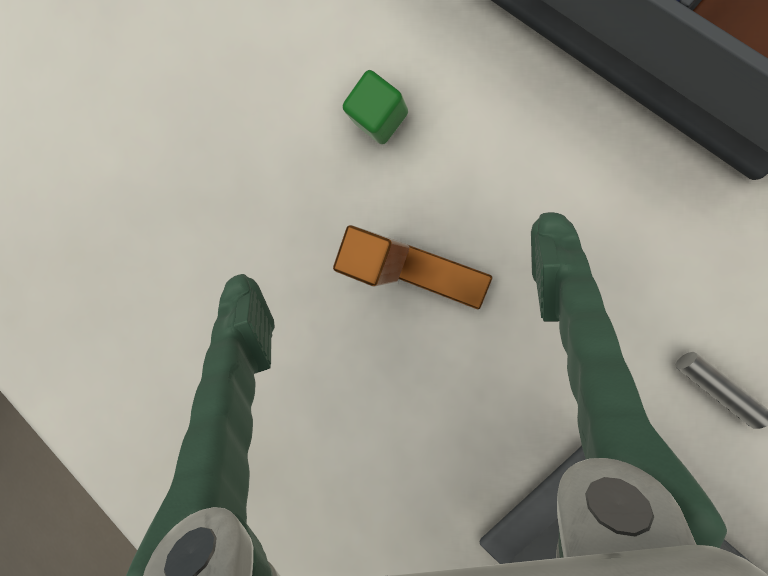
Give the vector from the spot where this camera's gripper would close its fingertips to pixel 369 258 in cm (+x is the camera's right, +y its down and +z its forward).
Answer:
(-1.1, -0.6, -1.5)

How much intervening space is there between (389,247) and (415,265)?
2.69 inches

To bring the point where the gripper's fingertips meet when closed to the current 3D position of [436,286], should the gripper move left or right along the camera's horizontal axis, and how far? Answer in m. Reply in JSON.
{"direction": "right", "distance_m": 0.027}

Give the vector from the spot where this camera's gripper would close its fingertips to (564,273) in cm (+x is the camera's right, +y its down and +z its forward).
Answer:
(5.8, 0.1, -4.8)

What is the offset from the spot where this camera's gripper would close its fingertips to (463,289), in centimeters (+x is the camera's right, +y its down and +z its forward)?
(4.3, 0.7, 4.4)

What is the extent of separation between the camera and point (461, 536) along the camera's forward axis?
23.5cm

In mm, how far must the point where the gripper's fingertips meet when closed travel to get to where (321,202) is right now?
96

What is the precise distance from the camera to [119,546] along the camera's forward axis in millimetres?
1274

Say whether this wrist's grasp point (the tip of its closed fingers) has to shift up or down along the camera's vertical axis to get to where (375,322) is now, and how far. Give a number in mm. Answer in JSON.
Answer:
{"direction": "down", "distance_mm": 29}

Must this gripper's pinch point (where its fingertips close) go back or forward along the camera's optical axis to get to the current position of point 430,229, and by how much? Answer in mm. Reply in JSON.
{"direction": "forward", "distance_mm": 52}

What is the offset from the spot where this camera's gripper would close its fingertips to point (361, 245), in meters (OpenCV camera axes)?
(-0.014, -0.012, -0.015)

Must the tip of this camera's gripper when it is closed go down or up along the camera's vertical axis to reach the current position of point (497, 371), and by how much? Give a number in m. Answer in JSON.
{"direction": "down", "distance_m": 0.057}

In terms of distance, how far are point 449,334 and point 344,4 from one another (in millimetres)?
217

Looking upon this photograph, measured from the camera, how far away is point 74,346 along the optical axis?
0.991 feet

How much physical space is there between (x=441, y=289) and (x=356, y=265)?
0.077 m

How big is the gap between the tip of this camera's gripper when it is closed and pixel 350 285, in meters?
0.072

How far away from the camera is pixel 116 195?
284mm

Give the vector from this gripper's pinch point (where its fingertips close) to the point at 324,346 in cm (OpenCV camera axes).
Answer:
(-4.4, 4.6, 7.3)

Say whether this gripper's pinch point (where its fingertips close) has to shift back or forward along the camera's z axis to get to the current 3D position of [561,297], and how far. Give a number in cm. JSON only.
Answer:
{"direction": "back", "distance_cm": 5.6}

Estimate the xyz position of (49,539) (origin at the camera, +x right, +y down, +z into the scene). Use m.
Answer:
(-1.213, 0.912, 1.351)
